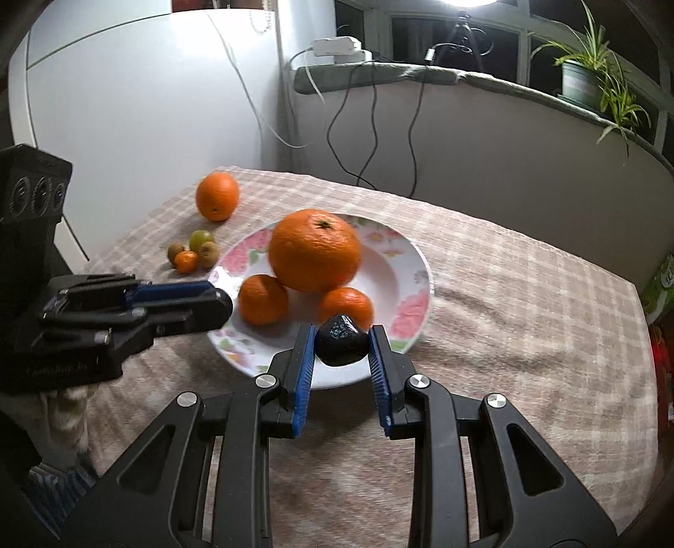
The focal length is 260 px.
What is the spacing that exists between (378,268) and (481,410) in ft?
0.539

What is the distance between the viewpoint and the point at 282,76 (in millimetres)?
567

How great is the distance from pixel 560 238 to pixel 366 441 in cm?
64.0

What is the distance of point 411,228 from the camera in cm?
28.9

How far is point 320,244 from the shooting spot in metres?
0.174

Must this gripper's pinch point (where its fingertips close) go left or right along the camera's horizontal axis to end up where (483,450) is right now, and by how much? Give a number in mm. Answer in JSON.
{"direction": "right", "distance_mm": 41}

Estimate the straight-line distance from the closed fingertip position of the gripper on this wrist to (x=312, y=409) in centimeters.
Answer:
6.0

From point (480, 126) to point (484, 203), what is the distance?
0.185 meters

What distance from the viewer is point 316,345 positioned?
11.5 cm

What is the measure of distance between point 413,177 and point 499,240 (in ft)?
1.223

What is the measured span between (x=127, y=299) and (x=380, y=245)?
0.669ft

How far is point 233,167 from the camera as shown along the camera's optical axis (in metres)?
0.479

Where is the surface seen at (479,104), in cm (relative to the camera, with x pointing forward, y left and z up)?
(39.7, -28.7, 33.1)

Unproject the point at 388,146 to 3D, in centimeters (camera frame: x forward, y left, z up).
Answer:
(55.7, -11.6, 28.1)

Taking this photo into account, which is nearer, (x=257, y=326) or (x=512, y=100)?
(x=257, y=326)

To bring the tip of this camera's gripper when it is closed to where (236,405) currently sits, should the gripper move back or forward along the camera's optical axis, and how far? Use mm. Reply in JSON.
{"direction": "back", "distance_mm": 65}

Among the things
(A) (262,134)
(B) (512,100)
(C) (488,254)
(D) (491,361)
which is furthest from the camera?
(A) (262,134)

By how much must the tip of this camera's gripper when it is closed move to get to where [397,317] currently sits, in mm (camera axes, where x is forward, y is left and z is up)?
(45, -40, 1)

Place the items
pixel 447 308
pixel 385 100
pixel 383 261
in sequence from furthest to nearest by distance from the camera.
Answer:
pixel 385 100 → pixel 383 261 → pixel 447 308

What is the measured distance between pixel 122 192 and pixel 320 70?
52.7cm

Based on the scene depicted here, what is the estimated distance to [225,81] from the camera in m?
0.437

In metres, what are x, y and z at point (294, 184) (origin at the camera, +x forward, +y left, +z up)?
(0.390, 0.069, 0.129)

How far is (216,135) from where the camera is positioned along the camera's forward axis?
48.7 cm

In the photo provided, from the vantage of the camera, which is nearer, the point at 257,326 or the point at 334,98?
the point at 257,326

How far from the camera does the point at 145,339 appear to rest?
3.43 inches

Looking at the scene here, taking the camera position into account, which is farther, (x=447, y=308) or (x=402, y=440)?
(x=447, y=308)

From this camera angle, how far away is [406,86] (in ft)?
1.454
